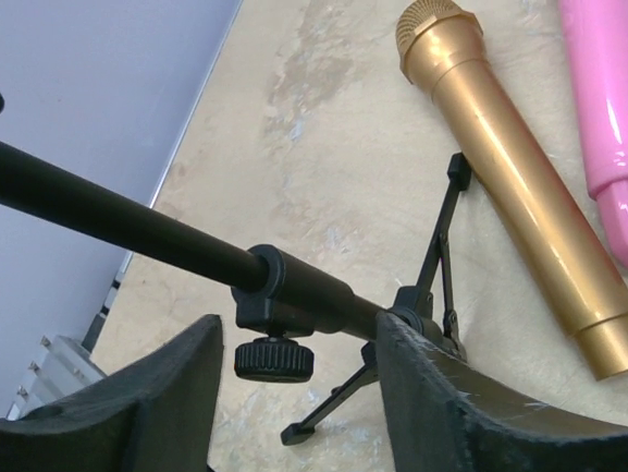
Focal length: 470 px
From the camera's view, to catch the pink microphone at (620,125) before it topples sideways into the gold microphone at (438,32), put the support on its right or left side?
Options: right | left
-> left
If you cut the photo vertically between the gold microphone at (438,32) and the pink microphone at (620,125), would the pink microphone at (620,125) be on the right-hand piece?
Options: no | yes
-> yes
